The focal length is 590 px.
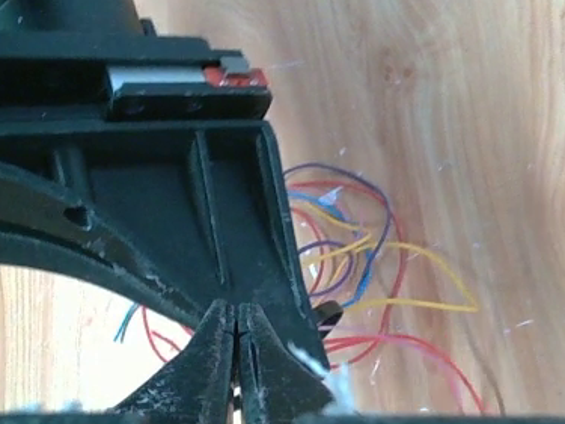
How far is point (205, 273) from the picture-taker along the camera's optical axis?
0.548ft

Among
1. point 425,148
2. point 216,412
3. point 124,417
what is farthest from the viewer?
point 425,148

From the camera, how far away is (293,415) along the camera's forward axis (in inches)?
3.04

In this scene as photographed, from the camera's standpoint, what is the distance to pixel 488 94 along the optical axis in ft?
1.07

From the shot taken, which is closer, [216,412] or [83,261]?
[216,412]

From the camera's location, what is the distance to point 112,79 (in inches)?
6.41

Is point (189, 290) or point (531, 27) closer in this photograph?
point (189, 290)

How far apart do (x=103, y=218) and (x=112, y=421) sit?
13.1cm

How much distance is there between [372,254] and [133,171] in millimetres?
169

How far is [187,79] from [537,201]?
20.1 cm

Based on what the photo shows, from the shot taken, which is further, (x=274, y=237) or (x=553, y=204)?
(x=553, y=204)

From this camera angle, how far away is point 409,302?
0.977 feet

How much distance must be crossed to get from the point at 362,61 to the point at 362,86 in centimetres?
1.7

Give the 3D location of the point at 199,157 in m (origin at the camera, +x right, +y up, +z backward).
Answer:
(-0.025, 0.016, -0.177)

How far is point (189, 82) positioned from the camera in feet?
0.57

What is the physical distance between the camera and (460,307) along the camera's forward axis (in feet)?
0.95

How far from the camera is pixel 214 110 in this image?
179 mm

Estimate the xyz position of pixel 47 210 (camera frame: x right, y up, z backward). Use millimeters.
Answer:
(-65, 0, -157)

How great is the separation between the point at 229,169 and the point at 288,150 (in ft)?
0.53

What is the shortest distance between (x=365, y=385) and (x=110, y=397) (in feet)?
0.47

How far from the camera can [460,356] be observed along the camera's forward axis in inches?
11.11

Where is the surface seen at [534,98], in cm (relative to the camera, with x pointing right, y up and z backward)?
(13.1, 5.9, -31.8)

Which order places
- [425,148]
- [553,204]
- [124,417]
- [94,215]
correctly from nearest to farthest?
[124,417], [94,215], [553,204], [425,148]
